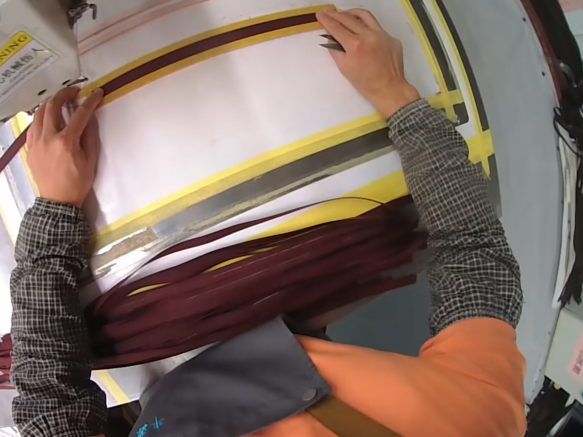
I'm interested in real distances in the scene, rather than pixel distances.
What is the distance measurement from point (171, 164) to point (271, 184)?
0.426 ft

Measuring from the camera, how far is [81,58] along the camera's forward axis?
274 millimetres

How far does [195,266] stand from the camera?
36.5 cm

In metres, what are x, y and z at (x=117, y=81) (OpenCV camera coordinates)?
(-0.208, -0.178, 0.295)

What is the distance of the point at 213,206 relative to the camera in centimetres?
36.8

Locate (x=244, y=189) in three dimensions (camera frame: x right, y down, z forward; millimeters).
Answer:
(-59, -37, 374)

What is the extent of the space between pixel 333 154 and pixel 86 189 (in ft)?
1.07

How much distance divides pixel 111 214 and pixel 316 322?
0.33 meters

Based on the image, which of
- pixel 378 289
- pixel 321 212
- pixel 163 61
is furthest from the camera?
pixel 378 289

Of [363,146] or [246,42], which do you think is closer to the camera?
[246,42]

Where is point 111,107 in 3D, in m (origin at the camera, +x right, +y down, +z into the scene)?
(-0.216, -0.144, 0.301)

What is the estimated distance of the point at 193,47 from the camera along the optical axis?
1.041ft

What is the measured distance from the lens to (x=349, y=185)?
1.413 ft

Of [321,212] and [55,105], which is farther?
[321,212]

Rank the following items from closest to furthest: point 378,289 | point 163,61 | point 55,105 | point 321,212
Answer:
point 55,105 → point 163,61 → point 321,212 → point 378,289

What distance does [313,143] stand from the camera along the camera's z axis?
15.29 inches

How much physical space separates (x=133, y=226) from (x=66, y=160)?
0.12 metres

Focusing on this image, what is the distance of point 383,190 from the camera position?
435 mm

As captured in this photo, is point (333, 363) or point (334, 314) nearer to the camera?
point (333, 363)

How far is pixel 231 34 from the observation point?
0.33m

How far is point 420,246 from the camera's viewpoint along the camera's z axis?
1.499 feet

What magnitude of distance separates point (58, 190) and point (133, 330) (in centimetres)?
20.4

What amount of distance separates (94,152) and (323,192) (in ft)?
1.00
